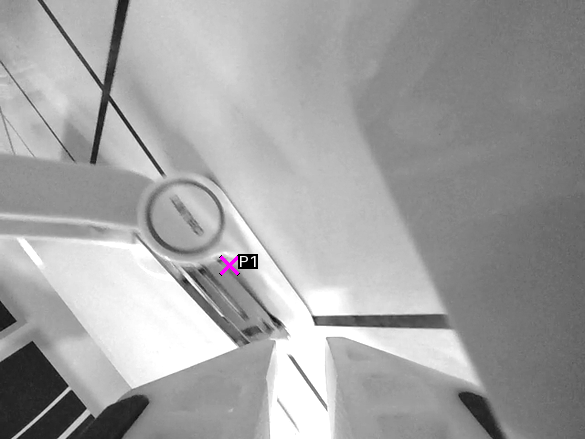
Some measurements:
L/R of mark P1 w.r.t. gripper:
left
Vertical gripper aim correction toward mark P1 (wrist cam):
up
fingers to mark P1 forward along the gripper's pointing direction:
2.1 cm
